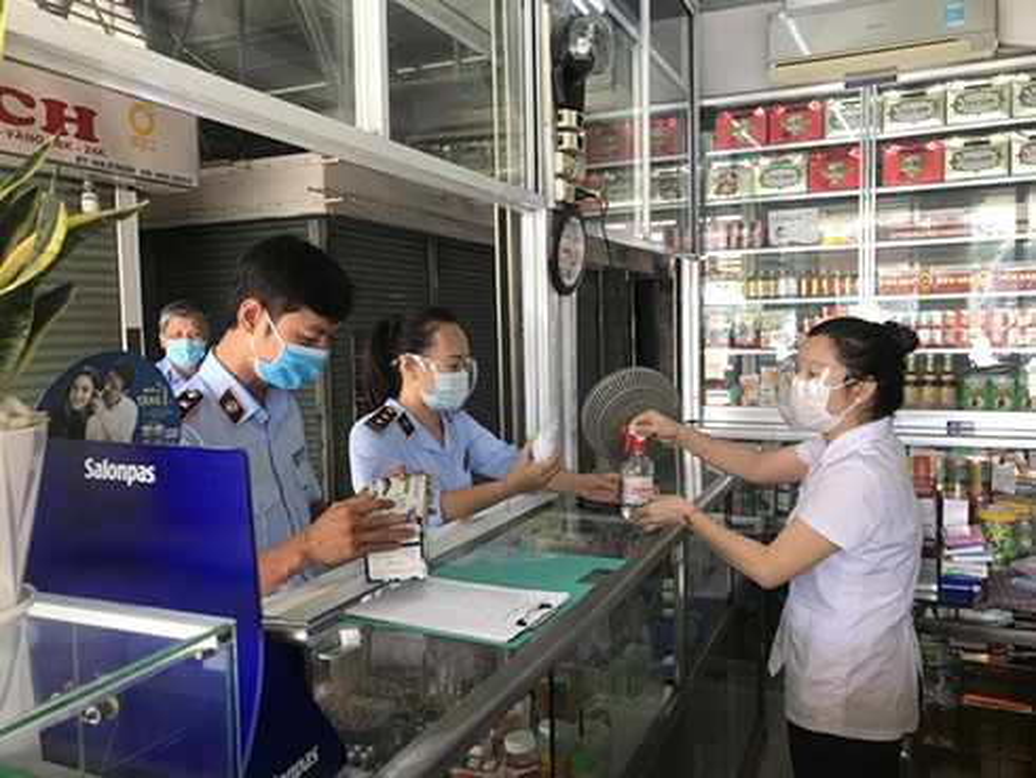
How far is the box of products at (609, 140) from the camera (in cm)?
344.7
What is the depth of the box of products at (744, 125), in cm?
475.8
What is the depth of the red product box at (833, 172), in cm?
462.9
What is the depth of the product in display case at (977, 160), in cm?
433.6
